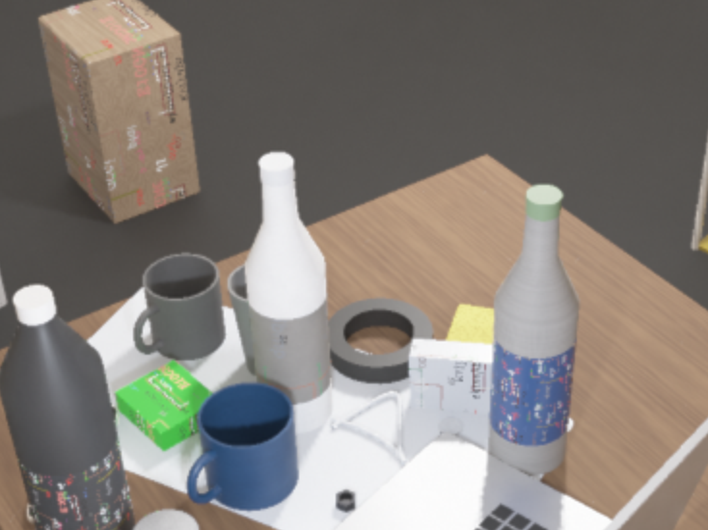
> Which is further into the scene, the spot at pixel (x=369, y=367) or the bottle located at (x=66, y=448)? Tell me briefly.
The spot at pixel (x=369, y=367) is the farther one.
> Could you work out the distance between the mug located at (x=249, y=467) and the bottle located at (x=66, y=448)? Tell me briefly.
About 0.21 metres, straight-line.
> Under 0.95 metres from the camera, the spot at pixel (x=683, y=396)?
no
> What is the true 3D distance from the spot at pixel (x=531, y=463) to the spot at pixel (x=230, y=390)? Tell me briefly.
Best guess: 0.30 metres.
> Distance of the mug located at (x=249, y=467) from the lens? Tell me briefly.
Roughly 1.26 metres from the viewpoint.
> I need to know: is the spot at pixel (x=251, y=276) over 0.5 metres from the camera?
yes
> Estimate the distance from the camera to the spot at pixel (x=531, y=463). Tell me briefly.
I'd estimate 1.31 metres.
